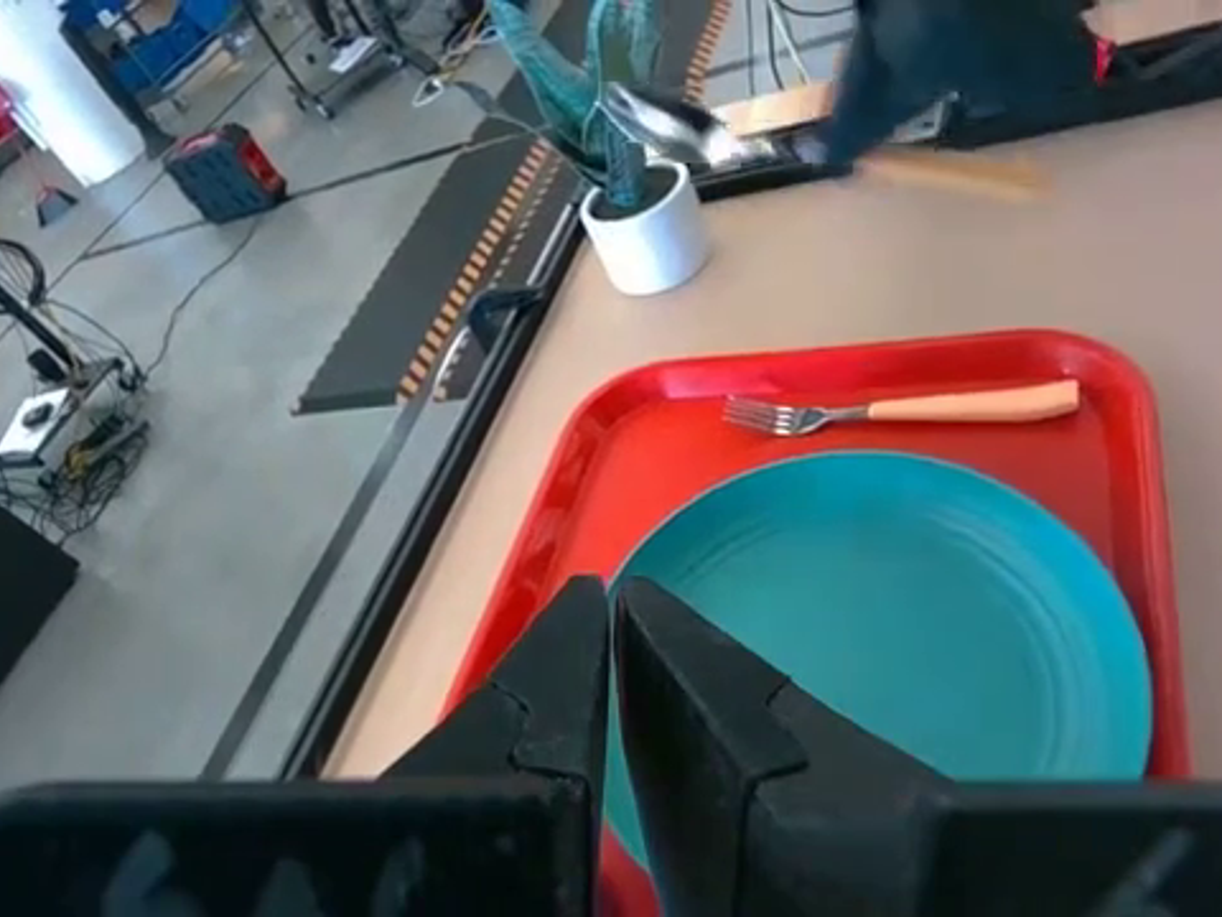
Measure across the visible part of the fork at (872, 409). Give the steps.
Real span: about 20.5 cm
Opposite edges: (724, 418), (1077, 399)
Span in pixels = sqrt((1077 - 724)^2 + (418 - 399)^2) = 354 px
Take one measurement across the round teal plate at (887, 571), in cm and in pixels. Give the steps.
Real span: about 22.9 cm
Opposite edges: (727, 482), (1149, 733)
Span in pixels = sqrt((1149 - 727)^2 + (733 - 482)^2) = 491 px
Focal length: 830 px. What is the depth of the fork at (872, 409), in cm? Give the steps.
Distance = focal length * real span / span in pixels = 830 * 20.5 / 354 = 48.1 cm
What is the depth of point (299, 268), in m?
3.644
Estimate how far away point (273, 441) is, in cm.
279.8
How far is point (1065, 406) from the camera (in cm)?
45.4
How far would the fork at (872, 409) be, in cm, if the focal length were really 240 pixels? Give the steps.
Distance = focal length * real span / span in pixels = 240 * 20.5 / 354 = 13.9 cm
